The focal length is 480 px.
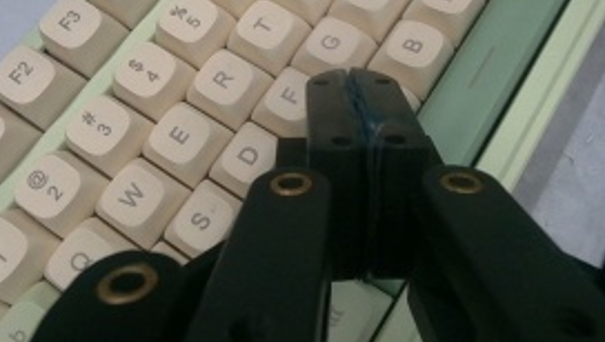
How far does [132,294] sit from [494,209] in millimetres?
52

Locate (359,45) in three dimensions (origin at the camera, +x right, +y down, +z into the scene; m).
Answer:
(0.015, -0.033, 0.126)

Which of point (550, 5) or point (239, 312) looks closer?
point (239, 312)

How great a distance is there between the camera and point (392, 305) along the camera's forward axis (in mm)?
113

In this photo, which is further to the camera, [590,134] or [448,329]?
[590,134]

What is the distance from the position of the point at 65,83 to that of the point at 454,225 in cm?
11.2

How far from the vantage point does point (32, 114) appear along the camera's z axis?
0.427 ft

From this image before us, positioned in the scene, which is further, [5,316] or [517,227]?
[5,316]

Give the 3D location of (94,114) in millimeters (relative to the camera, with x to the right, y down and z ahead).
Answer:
(-53, -15, 126)

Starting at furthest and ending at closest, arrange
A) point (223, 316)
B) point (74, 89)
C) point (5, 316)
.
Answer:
1. point (74, 89)
2. point (5, 316)
3. point (223, 316)

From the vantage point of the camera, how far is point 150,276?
65mm

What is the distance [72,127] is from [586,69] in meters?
0.149

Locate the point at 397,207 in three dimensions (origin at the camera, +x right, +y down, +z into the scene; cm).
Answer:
(1.7, 0.6, 8.5)

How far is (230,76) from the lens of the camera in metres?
0.127

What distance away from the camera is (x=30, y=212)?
120 millimetres

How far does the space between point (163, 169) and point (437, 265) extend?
0.076 metres

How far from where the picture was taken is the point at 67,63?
0.446 feet

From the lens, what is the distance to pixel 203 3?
5.19 inches

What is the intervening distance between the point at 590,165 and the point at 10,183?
0.160 meters

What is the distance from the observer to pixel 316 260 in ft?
0.207

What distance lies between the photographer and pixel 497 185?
77 mm

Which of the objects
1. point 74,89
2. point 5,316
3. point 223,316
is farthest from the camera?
point 74,89

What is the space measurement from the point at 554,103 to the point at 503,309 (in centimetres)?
8.8
